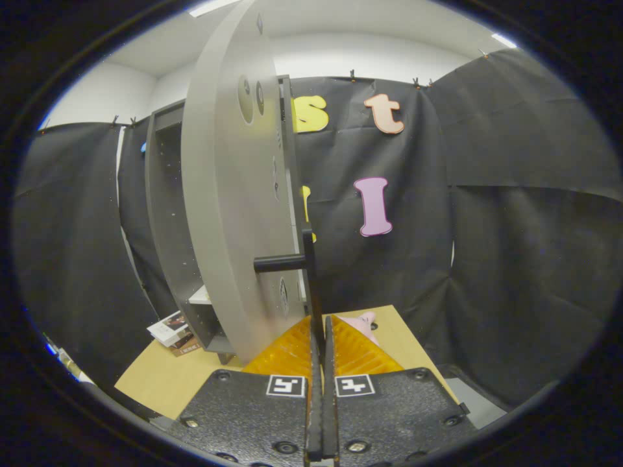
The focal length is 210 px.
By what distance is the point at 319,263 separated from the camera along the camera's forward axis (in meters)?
0.997

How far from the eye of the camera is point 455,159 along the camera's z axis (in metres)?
0.761

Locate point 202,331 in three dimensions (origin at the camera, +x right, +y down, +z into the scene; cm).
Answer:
(-36.5, 37.0, 55.2)

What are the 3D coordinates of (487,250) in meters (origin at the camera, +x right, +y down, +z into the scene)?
(0.774, 0.084, 0.670)

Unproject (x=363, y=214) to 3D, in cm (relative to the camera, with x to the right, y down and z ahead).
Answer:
(23.8, -10.2, 94.7)

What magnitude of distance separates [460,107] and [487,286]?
971 mm

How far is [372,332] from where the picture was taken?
740 millimetres

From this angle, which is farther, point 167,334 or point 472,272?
point 472,272

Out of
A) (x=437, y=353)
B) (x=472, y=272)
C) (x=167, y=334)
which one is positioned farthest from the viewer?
(x=437, y=353)

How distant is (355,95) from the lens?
827 mm

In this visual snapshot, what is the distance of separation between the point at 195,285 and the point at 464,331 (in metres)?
1.296

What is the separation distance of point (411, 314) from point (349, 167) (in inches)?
39.41

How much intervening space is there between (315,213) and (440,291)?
848mm

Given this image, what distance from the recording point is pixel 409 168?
887 mm

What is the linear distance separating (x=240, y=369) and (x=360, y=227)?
863 mm

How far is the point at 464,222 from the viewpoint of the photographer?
2.616ft

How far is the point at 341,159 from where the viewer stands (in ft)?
2.970

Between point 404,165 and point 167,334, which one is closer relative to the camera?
point 167,334

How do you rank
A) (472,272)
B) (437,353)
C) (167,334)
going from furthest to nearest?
1. (437,353)
2. (472,272)
3. (167,334)

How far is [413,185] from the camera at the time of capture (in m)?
0.902

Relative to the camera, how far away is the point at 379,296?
103.3cm

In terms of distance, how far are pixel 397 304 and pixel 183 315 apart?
1.038 meters

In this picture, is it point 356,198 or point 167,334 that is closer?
point 167,334
